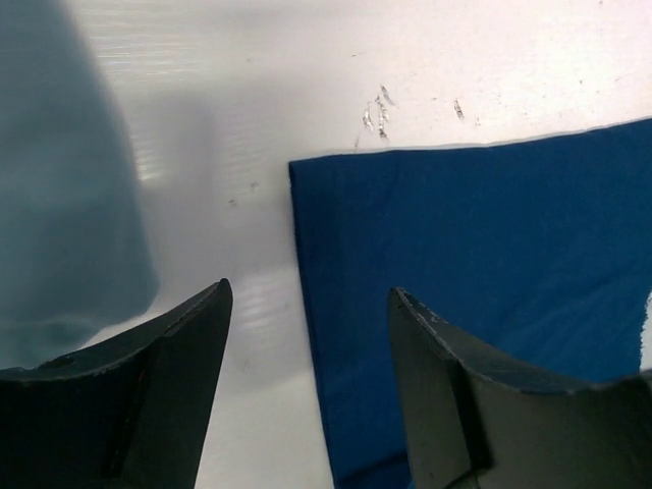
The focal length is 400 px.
> The spot at 260,170 vs the spot at 503,150: is the first one nearer the camera? Answer yes or no.
yes
> From where this photo was taken, how far away is the pale teal shirt at pixel 61,204, in mm? Answer in a sentence.
The pale teal shirt at pixel 61,204 sits 159 millimetres from the camera.
> In terms of distance from the camera, by what margin does the spot at 527,242 exceed the spot at 105,281, in mm? Answer in a sentence.
Subtracting the depth of the spot at 105,281 from that of the spot at 527,242 gives 78 millimetres.
> If I'm looking through this camera, how far away is the spot at 186,223, in mm? Answer in a sentence.
The range from the camera to the spot at 186,223 is 179 millimetres.
> In this image, is the spot at 160,66 over 300 millimetres away from the camera? Answer yes or no.
no
> Camera-to-spot at 123,105 range, in mm? Answer in a sentence.
Relative to the camera, the spot at 123,105 sits at a depth of 161 millimetres.
